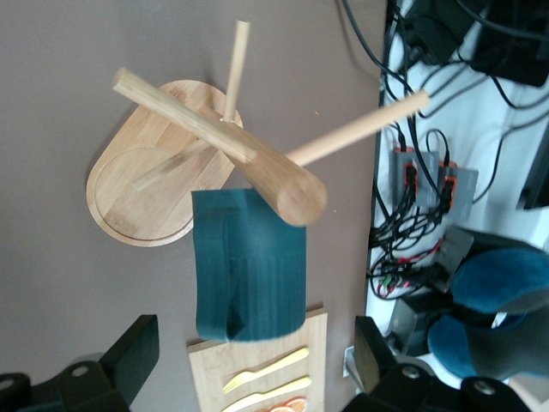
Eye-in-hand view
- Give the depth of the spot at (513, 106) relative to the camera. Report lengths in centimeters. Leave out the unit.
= 58.2
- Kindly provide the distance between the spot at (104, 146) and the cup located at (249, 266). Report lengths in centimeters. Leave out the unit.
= 27.2
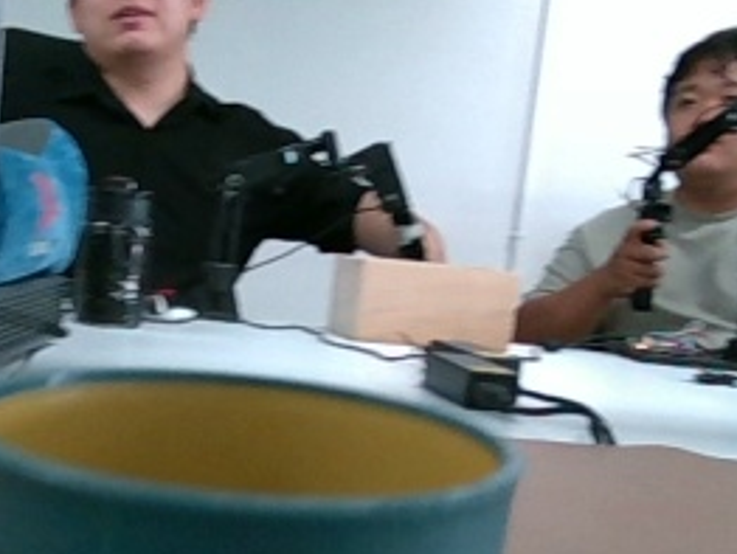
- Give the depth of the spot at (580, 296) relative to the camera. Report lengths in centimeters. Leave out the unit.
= 150.5
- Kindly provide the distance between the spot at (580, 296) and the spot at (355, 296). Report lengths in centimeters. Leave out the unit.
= 41.9
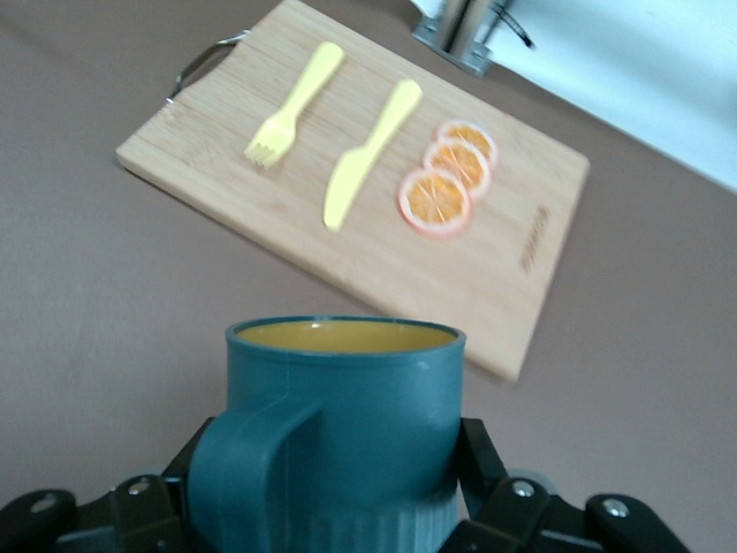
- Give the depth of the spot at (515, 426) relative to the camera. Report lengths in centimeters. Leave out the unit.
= 31.2
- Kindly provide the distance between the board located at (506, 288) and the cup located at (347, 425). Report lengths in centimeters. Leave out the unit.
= 26.1
